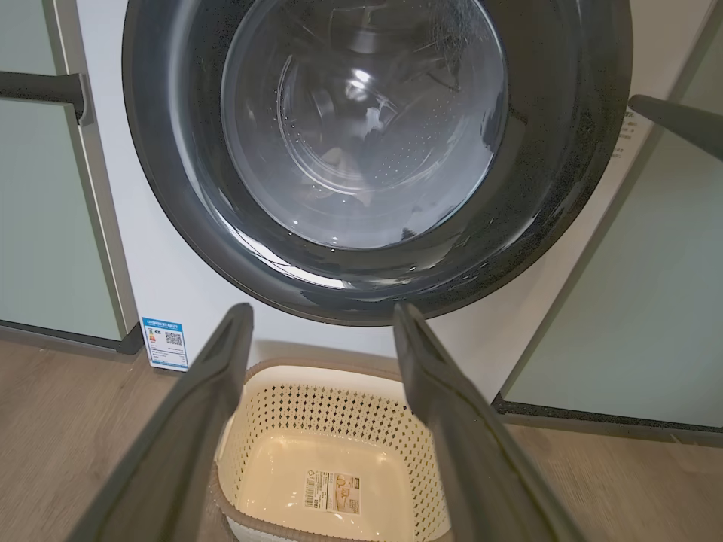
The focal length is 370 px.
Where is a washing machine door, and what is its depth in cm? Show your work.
Location: (560, 188)
Opposite edges: (140, 163), (607, 163)
Size in pixels = 607 - 140 = 467 px
True size ≈ 48.1 cm
Depth = focal length × true size / size in pixels = 370 × 48.1 / 467 = 38.1 cm
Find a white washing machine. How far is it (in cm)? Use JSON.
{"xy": [184, 301], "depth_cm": 55.6}
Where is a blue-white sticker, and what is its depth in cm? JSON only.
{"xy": [167, 343], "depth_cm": 61.2}
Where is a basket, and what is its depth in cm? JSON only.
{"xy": [297, 406], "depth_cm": 58.2}
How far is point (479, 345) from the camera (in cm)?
54.9
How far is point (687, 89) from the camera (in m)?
0.34
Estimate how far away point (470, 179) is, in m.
0.41
